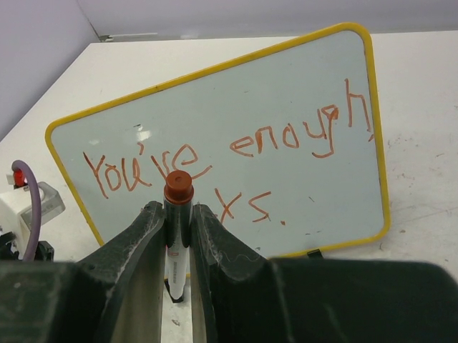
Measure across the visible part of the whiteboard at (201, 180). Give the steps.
Actual size ≈ 29.8 cm
Endpoints: (85, 217), (380, 125)
Apparent size = √((380 − 85)² + (217 − 125)²) = 309 px
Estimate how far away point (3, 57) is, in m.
0.717
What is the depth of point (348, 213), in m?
0.301
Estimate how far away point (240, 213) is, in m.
0.314
